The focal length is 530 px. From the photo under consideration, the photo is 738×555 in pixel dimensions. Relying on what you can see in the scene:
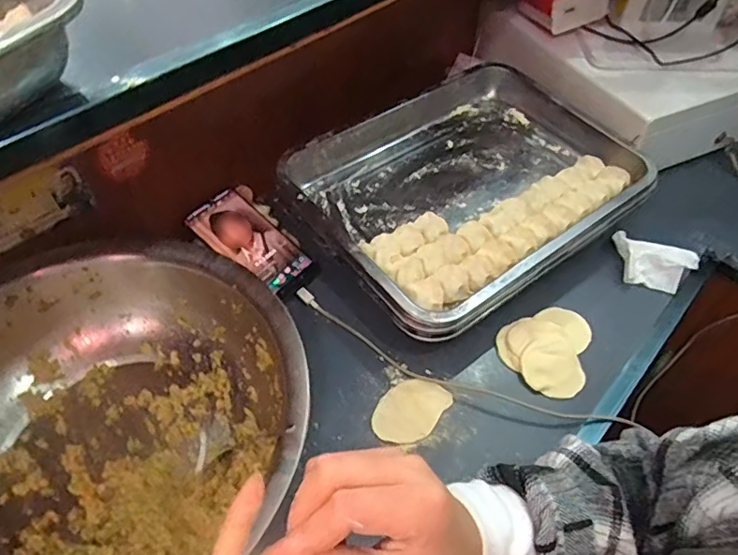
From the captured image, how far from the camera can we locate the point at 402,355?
1.777 ft

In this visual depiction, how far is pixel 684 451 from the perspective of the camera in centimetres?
33.9

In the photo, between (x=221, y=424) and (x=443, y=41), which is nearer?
(x=221, y=424)

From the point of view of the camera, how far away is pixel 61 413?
1.628ft

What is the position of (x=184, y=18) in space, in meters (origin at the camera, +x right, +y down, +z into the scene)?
(-0.302, -0.425, 0.868)

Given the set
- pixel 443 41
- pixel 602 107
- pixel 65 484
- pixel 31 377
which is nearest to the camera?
pixel 65 484

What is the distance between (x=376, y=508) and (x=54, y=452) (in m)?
0.37

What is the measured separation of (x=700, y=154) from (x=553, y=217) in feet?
1.07

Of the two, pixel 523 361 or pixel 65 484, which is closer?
pixel 65 484

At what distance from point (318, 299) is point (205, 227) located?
15.4 cm

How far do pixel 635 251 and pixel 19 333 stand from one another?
0.65m

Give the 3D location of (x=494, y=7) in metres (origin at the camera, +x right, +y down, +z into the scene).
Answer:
(0.188, -0.402, 0.788)

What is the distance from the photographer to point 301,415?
0.39 meters

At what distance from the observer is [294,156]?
61.8 centimetres

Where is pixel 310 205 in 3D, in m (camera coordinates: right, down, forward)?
(-0.063, -0.077, 0.569)

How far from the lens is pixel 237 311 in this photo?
1.600 ft

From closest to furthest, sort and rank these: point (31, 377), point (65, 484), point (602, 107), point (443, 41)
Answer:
point (65, 484) < point (31, 377) < point (602, 107) < point (443, 41)

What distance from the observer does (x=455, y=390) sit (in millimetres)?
512

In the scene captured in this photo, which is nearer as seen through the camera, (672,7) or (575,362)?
(575,362)

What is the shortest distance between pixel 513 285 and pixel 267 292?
24.1cm

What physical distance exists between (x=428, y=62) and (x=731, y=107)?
0.42 meters

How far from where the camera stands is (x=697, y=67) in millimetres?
688

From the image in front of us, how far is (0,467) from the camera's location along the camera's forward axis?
0.46 m
